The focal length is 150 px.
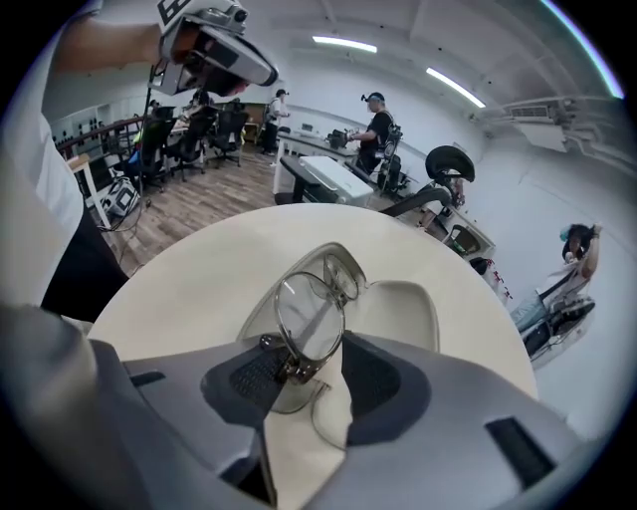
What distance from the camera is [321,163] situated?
79.8 centimetres

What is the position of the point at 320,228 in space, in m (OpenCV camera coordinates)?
(0.004, -0.055, 0.276)

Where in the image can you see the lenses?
[311, 312]

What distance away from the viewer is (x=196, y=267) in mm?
151

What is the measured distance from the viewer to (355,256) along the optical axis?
249mm

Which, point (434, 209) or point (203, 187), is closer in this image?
point (203, 187)

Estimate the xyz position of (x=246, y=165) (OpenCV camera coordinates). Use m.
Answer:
(-1.287, -1.641, 2.262)

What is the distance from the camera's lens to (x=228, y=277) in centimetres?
15.7

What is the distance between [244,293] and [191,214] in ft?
5.34

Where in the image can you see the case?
(408,304)

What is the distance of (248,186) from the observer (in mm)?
1777

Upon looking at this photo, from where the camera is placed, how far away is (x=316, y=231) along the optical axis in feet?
0.87

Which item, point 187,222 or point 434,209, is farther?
point 434,209

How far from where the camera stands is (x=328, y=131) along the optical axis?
311.3cm

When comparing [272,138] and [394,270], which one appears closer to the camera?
[394,270]

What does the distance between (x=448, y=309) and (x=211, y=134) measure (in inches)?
127.68

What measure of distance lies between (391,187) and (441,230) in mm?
1684

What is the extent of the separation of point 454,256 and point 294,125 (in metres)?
4.61

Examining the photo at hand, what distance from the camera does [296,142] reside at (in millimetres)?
1333
